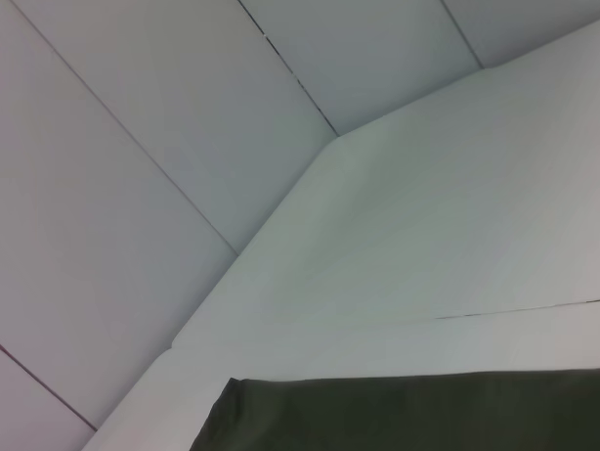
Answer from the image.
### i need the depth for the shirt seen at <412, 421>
46.3 cm

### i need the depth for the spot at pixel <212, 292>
103.2 cm

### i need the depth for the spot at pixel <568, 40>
85.4 cm

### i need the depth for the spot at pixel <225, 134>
111.8 cm

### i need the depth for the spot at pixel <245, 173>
113.9 cm

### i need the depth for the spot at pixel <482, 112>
85.7 cm

